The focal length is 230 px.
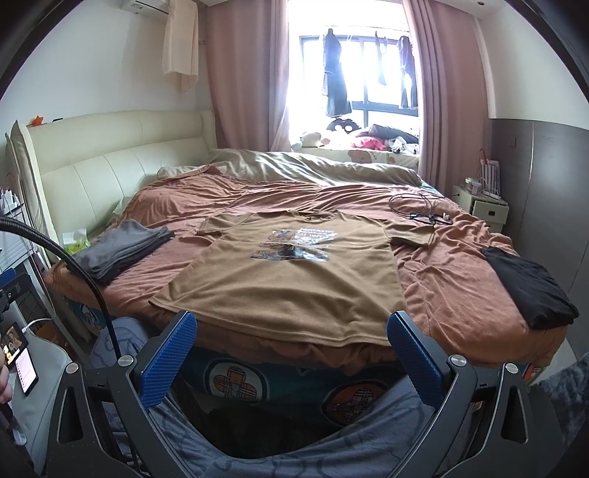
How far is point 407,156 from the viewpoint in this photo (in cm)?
179.5

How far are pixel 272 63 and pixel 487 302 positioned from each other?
232.5cm

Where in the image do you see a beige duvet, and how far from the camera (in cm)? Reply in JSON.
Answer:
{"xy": [313, 169], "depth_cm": 152.7}

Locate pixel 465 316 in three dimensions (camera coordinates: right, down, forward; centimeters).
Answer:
(28.1, 11.4, 28.7)

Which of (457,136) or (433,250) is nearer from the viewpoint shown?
(433,250)

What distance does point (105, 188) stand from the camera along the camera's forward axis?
2.592 ft

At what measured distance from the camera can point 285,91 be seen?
1762 millimetres

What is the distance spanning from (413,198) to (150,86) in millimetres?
1906

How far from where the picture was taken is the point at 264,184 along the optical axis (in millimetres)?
1318

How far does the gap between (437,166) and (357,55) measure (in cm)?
146.8

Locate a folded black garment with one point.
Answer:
(530, 291)

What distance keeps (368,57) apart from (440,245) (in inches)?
94.31

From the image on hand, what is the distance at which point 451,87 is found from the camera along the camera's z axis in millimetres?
1351

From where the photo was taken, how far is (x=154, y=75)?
113.0cm

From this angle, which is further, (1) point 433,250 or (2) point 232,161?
(2) point 232,161

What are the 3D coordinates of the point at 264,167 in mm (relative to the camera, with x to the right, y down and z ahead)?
(-185, -517, 1434)

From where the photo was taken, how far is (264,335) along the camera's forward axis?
31.5 cm

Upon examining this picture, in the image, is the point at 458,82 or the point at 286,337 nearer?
the point at 286,337

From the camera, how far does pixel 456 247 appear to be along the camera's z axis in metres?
0.519
